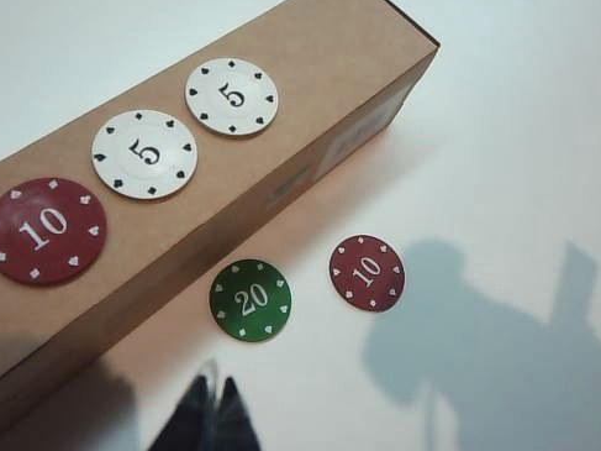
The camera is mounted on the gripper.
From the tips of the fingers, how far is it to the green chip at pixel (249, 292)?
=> Approximately 169 mm.
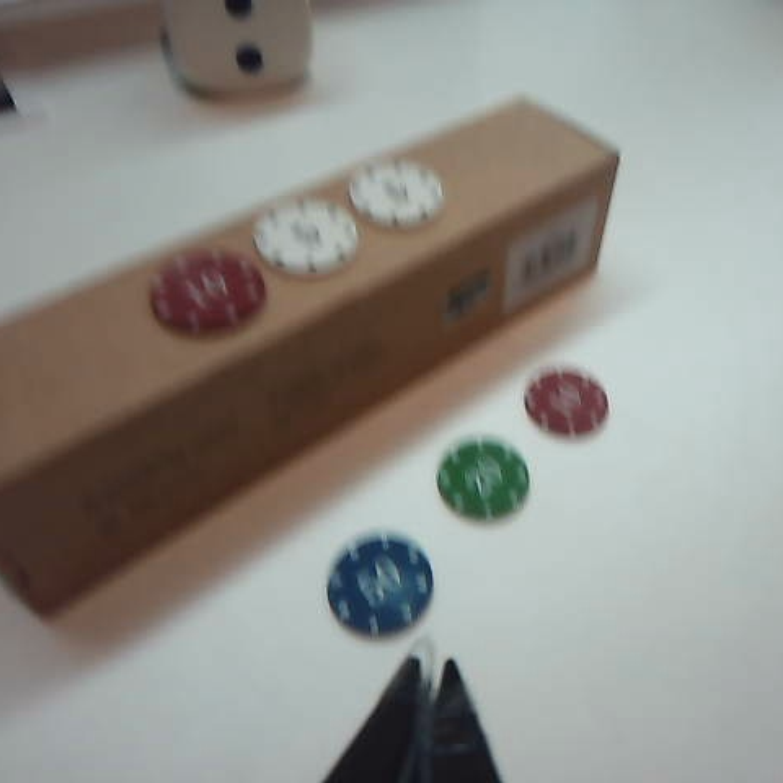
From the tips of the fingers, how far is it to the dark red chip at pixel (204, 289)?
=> Approximately 210 mm.
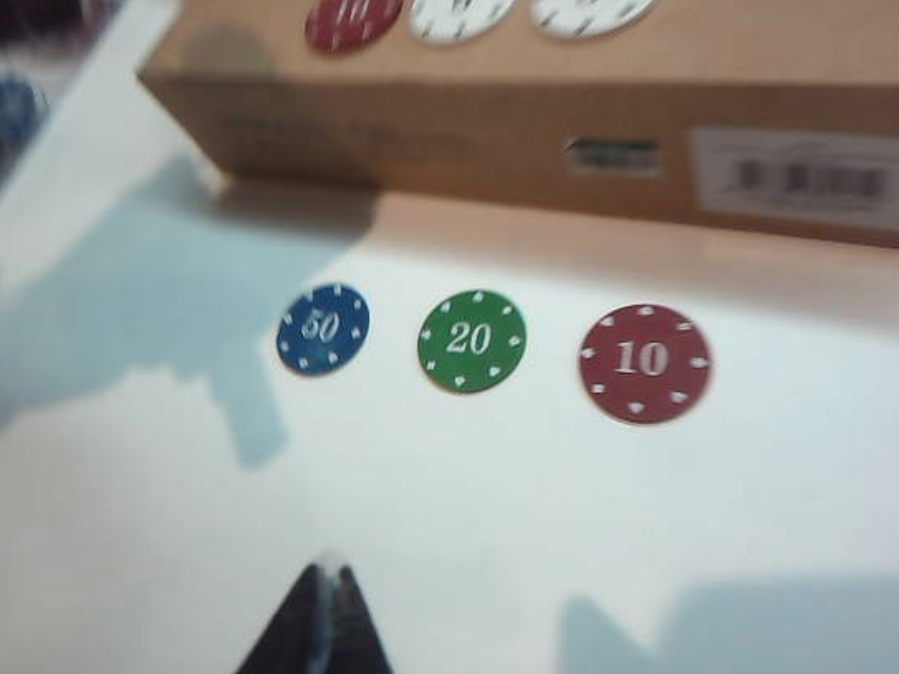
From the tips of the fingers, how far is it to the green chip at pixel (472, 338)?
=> Approximately 164 mm.
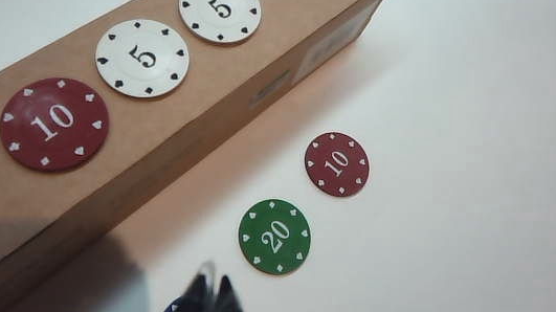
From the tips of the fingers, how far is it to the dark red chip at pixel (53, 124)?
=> Approximately 115 mm.
